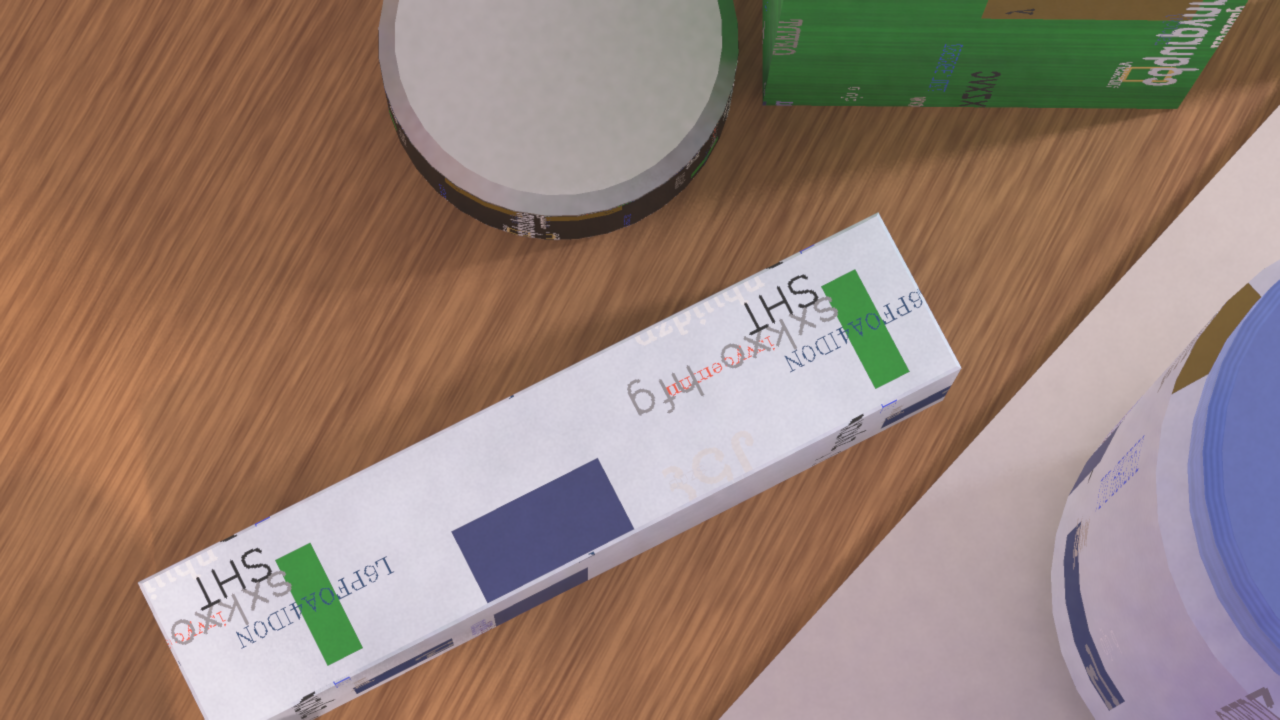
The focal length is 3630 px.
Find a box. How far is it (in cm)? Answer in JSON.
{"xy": [555, 483], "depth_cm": 82.3}
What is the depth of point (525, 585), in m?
0.819
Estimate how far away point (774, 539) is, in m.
0.867
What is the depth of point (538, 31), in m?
0.852
